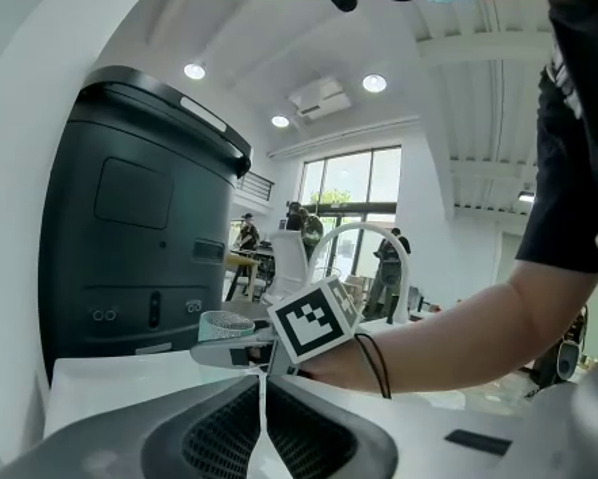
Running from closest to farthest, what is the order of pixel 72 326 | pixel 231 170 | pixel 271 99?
pixel 72 326
pixel 231 170
pixel 271 99

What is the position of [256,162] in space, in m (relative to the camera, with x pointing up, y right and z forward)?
(2.582, -1.309, 6.607)

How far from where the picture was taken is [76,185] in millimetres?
232

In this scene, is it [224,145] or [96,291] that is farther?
[224,145]

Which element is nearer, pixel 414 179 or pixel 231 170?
pixel 231 170

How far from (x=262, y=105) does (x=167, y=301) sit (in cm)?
666.4

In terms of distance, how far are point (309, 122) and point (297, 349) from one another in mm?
7259

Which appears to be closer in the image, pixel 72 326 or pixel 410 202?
pixel 72 326

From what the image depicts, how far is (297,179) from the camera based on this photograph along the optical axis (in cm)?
681.3

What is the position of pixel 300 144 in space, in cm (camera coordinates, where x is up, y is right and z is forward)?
(299.9, 10.8, 641.0)

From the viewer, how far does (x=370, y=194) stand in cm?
555.7

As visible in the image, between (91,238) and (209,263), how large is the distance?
0.305m

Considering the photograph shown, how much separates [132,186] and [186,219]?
0.483ft

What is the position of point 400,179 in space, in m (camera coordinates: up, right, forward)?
(1.448, 2.425, 4.828)

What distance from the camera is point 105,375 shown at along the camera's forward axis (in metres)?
0.171

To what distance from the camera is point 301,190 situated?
22.718 feet

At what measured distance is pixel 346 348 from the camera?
203 mm

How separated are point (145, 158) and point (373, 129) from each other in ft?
19.600

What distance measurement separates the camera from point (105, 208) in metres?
0.279

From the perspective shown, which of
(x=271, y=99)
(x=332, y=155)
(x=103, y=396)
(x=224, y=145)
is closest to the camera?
(x=103, y=396)

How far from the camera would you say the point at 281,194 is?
23.184ft

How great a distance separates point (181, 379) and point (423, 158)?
5714 millimetres

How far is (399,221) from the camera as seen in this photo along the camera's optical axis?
184.93 inches
